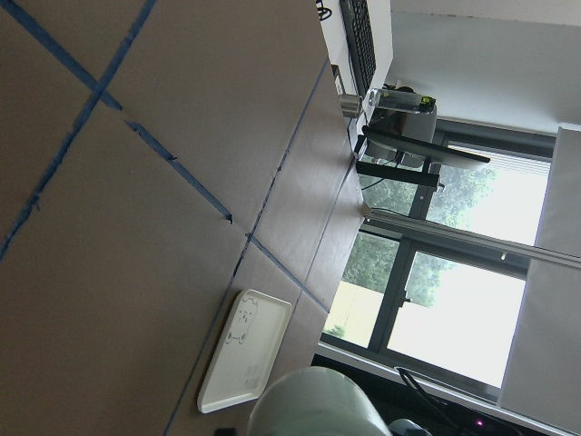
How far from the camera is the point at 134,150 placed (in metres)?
0.427

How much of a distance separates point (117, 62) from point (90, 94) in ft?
0.135

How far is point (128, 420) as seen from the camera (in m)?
0.533

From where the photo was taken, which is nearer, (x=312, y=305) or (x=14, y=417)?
(x=14, y=417)

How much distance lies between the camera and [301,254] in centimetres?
100.3

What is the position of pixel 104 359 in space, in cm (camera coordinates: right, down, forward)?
(-20.5, 15.3, 46.5)

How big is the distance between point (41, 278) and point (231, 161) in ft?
0.993

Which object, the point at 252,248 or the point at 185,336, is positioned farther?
the point at 252,248

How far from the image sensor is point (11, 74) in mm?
299

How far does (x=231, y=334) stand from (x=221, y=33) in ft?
1.623

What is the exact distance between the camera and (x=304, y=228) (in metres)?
0.975

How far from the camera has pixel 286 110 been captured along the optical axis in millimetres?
725

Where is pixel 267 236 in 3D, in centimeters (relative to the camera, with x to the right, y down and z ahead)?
(-4.4, 3.0, 78.8)

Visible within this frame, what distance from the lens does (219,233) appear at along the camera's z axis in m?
0.624

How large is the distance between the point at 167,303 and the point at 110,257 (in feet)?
0.448

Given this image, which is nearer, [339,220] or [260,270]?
[260,270]

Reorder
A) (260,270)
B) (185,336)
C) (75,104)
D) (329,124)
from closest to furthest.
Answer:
(75,104) < (185,336) < (260,270) < (329,124)

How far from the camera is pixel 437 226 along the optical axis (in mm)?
1425

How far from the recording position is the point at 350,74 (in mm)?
1189

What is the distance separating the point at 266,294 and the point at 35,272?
1.671 ft

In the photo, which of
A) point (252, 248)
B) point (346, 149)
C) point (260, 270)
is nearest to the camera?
point (252, 248)

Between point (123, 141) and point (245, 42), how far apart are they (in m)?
0.242

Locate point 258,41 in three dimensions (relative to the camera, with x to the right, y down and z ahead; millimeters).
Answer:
(-45, -249, 587)
